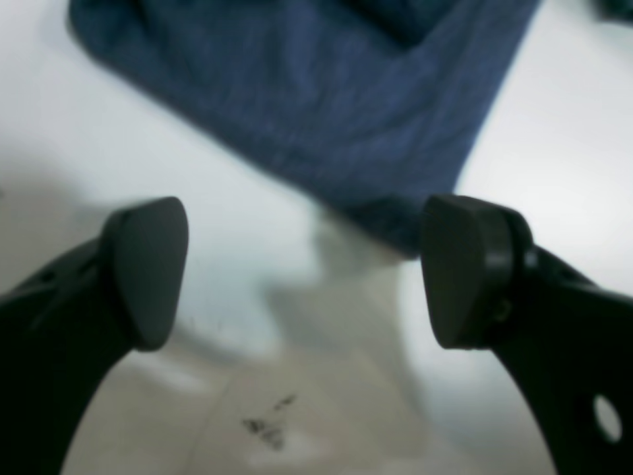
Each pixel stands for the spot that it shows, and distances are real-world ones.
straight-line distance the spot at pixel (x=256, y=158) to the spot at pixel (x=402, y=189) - 5.4 cm
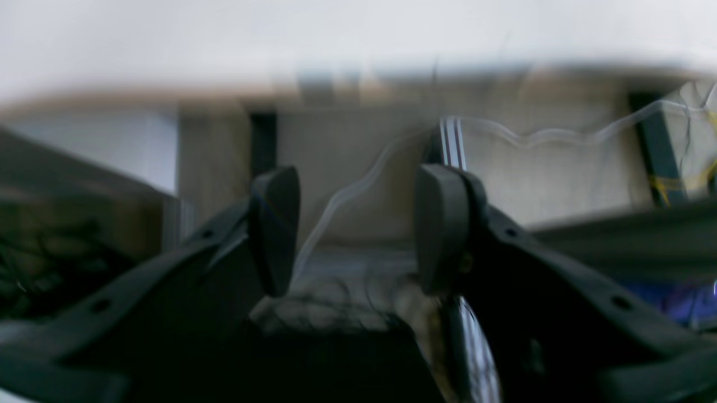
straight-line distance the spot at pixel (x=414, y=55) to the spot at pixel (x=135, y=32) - 15.9 cm
